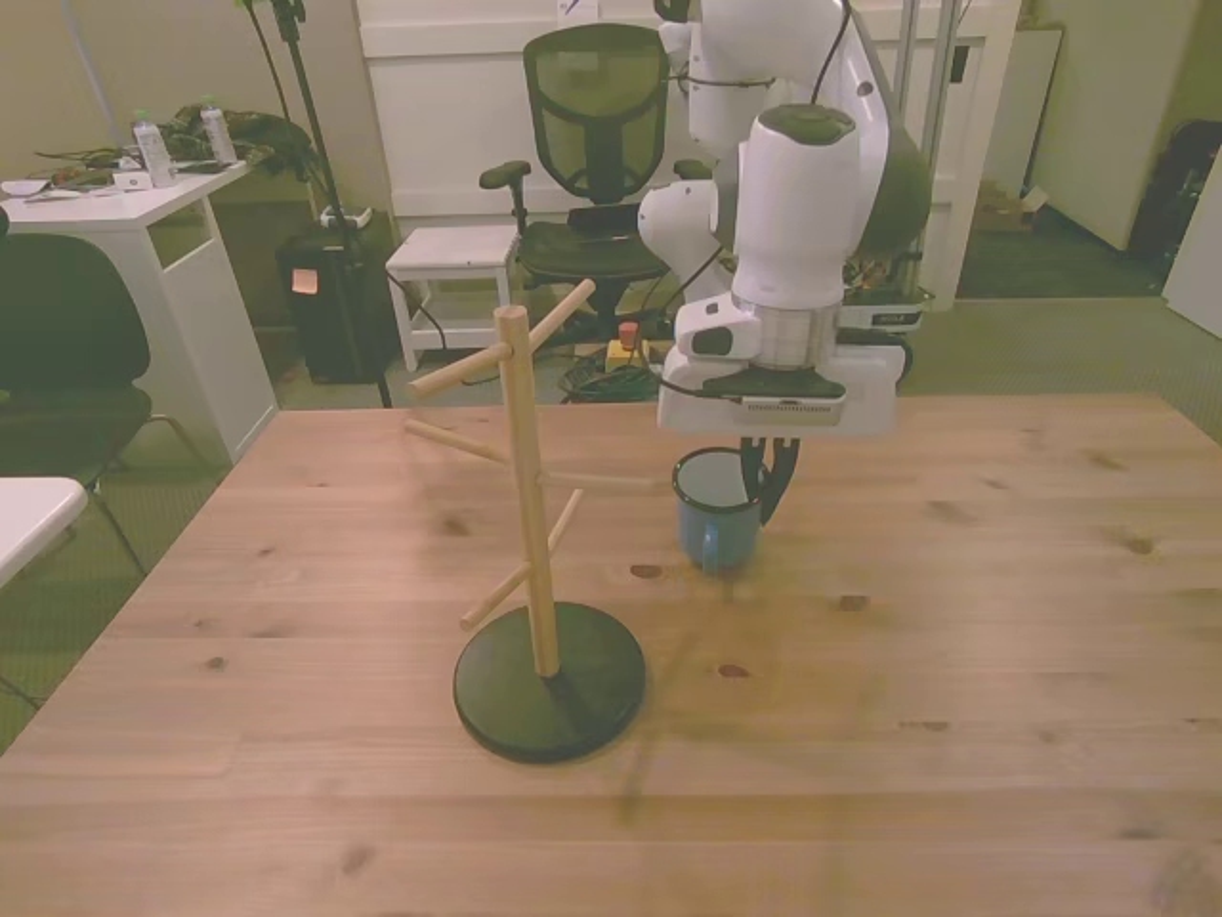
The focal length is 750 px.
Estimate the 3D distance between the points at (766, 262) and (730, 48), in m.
0.30
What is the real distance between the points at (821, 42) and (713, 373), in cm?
32.5
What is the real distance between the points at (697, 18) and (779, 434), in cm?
53.3
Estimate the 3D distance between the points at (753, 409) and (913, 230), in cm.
19.4
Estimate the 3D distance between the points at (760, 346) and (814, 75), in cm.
30.5
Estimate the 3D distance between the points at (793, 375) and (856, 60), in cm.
29.7
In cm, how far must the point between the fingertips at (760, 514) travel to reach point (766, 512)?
1.6
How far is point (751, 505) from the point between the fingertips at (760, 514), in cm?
2.4
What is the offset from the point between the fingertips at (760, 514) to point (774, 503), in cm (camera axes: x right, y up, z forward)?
0.8, 1.2, -2.1
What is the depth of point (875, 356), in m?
0.60
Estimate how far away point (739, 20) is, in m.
0.69
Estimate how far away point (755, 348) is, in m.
0.58
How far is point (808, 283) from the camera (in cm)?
55.2
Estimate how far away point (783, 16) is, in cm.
67.2
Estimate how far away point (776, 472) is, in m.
0.67
